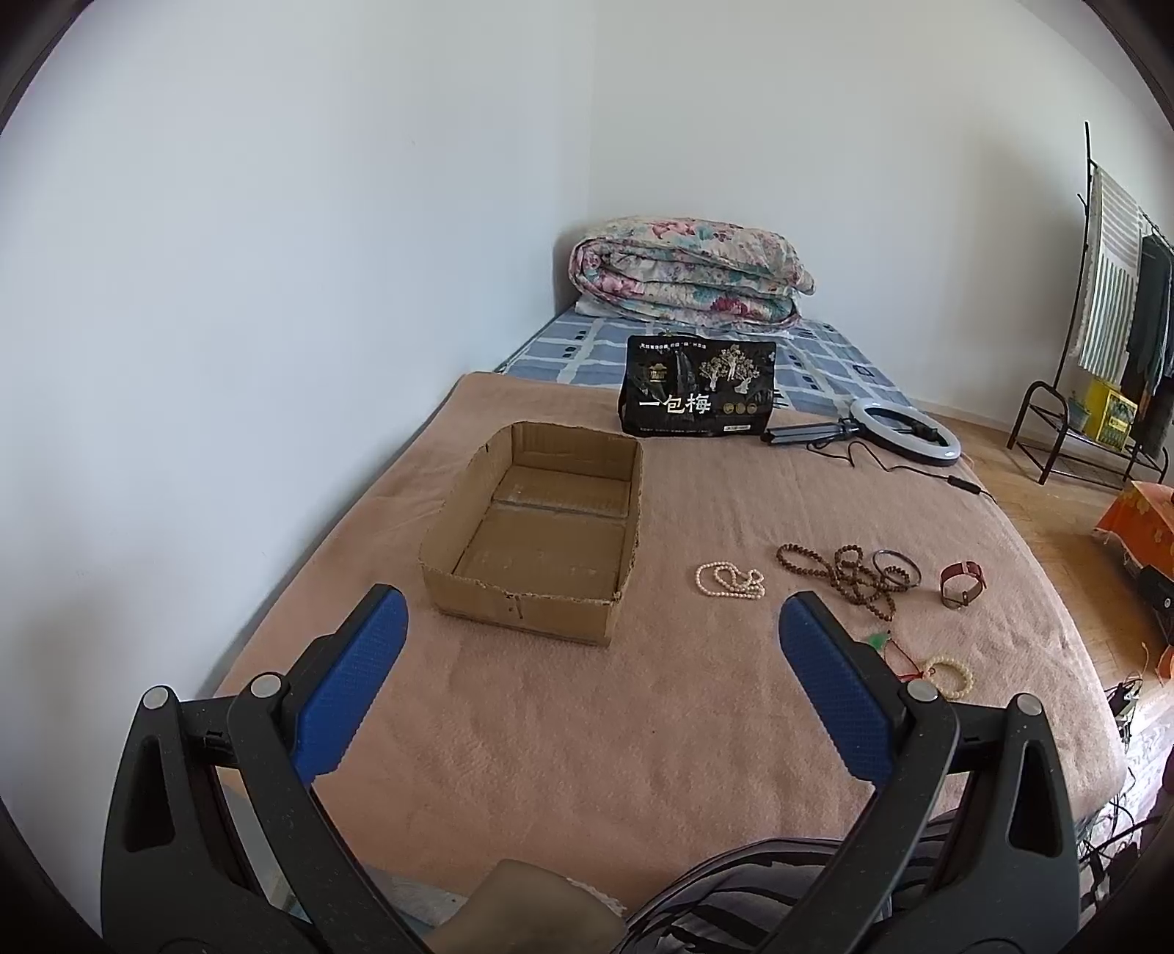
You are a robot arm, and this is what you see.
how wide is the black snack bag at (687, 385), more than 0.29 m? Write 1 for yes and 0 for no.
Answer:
0
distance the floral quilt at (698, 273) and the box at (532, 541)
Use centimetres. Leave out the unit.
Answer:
107.8
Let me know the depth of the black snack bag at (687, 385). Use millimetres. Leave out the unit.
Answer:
647
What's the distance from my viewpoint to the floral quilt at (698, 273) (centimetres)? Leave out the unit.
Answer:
123.4
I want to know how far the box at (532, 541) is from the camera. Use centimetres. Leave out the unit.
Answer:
45.7
